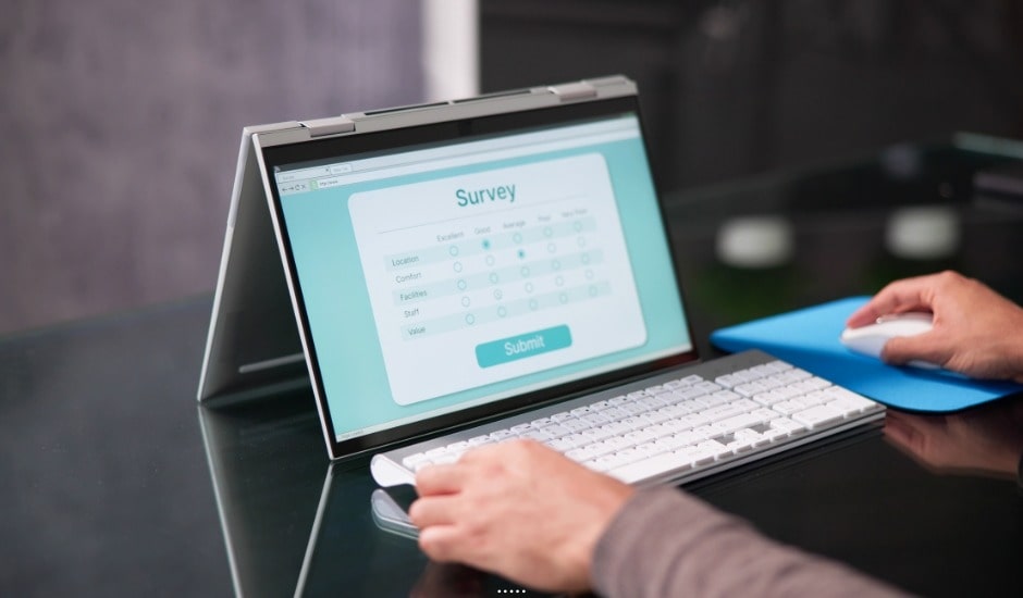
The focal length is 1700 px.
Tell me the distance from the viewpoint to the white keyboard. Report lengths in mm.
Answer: 1085 millimetres
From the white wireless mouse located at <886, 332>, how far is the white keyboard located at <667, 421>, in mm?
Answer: 217 millimetres
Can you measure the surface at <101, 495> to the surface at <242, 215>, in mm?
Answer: 202 millimetres
